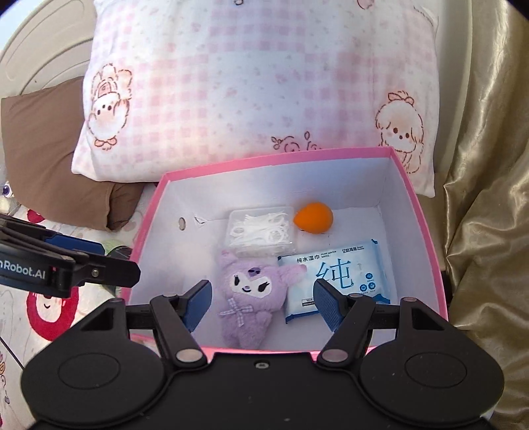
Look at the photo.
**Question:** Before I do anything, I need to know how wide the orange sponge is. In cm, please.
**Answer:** 4.6 cm

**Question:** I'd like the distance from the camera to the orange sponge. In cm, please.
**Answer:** 29.2 cm

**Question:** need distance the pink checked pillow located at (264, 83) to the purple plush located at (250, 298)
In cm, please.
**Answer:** 28.5 cm

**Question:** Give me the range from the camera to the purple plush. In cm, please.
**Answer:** 25.2 cm

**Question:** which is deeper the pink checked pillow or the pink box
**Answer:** the pink checked pillow

